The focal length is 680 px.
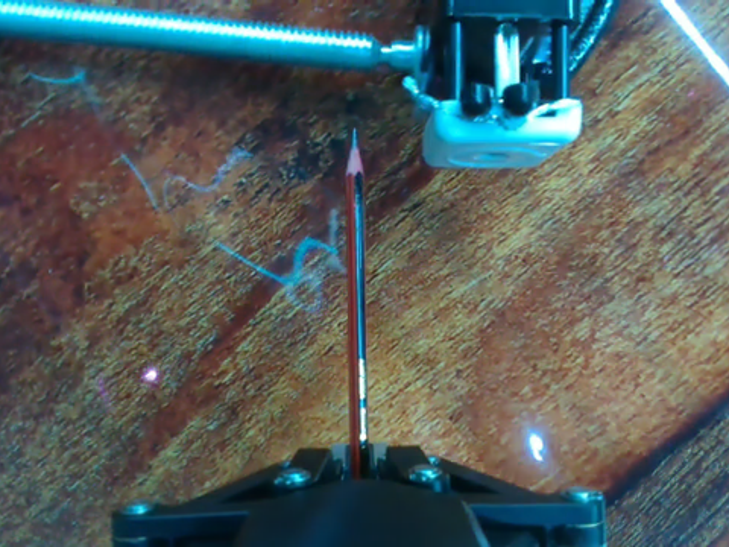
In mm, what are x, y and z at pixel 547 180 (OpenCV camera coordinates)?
(78, -40, 292)

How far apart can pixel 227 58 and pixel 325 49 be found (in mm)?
40

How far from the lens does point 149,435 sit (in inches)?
11.32

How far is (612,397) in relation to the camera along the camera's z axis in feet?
0.954

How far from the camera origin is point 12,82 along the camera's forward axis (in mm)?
287

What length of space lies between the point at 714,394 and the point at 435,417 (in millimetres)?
119

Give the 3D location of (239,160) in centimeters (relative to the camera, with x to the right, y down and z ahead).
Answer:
(-5.3, -4.8, 28.9)

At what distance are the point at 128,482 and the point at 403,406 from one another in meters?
0.118

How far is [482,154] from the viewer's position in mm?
229

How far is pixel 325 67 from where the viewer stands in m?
0.275

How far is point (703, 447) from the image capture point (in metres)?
0.292

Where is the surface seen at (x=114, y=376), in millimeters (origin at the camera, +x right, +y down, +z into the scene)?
(-104, 43, 288)

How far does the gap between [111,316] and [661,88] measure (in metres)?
0.251

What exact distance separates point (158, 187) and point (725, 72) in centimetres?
24.5

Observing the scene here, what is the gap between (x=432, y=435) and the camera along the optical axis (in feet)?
0.951

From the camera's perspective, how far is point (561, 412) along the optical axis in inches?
11.44

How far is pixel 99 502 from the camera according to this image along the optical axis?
287 mm
